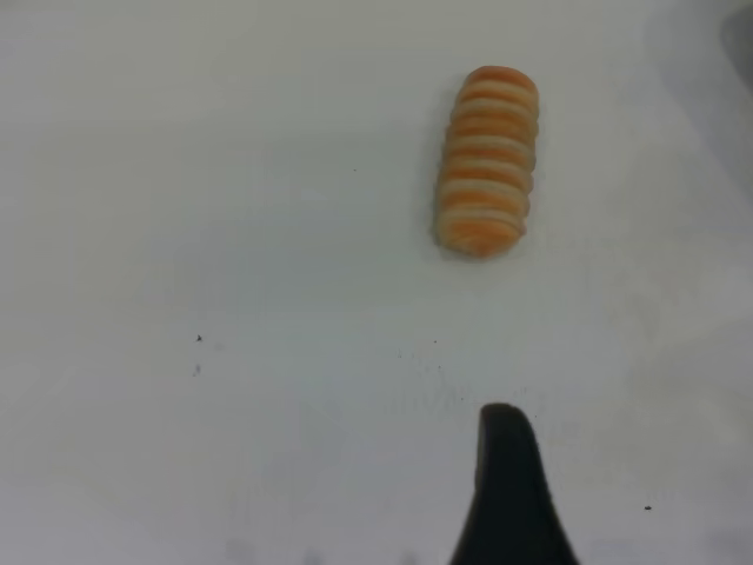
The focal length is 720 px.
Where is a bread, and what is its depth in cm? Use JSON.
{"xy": [488, 160], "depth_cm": 48.4}
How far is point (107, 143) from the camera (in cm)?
52.3
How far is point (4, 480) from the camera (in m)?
0.432
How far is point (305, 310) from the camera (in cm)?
47.9
